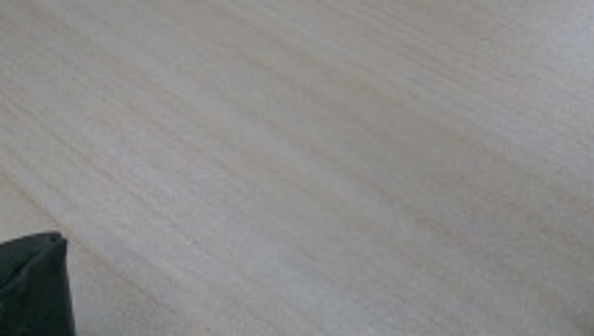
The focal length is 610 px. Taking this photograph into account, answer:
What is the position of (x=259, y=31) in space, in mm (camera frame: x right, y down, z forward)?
(-8, -31, 141)

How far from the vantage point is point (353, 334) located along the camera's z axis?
0.10 m

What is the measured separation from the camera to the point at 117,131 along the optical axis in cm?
12.5

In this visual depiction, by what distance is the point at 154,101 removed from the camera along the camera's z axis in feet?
0.42

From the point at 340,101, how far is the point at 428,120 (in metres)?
0.02

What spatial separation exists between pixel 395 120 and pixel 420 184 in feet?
0.05

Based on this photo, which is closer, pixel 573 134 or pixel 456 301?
pixel 456 301

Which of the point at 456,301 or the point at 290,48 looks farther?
the point at 290,48

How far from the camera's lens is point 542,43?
13.8cm

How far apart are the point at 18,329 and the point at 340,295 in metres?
0.05

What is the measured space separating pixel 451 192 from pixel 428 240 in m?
0.01

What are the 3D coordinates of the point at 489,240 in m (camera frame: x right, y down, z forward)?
(0.035, 0.013, 0.108)

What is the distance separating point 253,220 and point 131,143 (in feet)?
0.10

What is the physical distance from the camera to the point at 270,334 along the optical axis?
99 millimetres

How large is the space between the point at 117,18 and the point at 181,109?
0.03m

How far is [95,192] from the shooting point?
0.12 meters

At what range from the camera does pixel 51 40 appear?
0.14m

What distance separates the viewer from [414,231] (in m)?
0.11

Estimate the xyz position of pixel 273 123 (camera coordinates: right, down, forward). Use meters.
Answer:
(-0.005, -0.009, 0.125)

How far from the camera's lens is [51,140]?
12.4 centimetres
